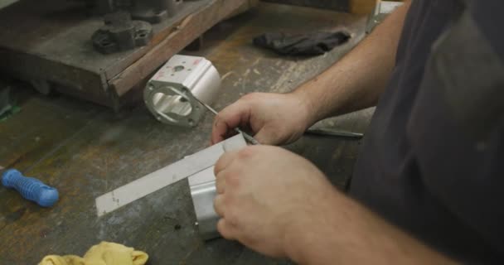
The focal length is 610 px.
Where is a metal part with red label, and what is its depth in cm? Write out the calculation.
Position in the image: (181, 90)
Edges: (153, 114), (212, 65)
Apparent size = sqrt((212 - 153)^2 + (114 - 65)^2) = 77 px
Actual size: about 9.4 cm
Distance from the camera = focal length * actual size / apparent size = 610 * 9.4 / 77 = 74.5 cm
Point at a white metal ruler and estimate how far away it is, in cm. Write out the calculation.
Position in the image: (165, 175)
Edges: (97, 209), (243, 139)
Apparent size = sqrt((243 - 97)^2 + (209 - 139)^2) = 162 px
Actual size: about 16.9 cm
Distance from the camera = focal length * actual size / apparent size = 610 * 16.9 / 162 = 63.6 cm
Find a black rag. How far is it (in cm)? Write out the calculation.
Position in the image: (301, 42)
Edges: (254, 43), (349, 38)
Apparent size = sqrt((349 - 254)^2 + (43 - 38)^2) = 95 px
Actual size: about 13.5 cm
Distance from the camera = focal length * actual size / apparent size = 610 * 13.5 / 95 = 86.7 cm
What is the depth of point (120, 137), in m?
0.748
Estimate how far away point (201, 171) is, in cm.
63.8
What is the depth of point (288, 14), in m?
0.982
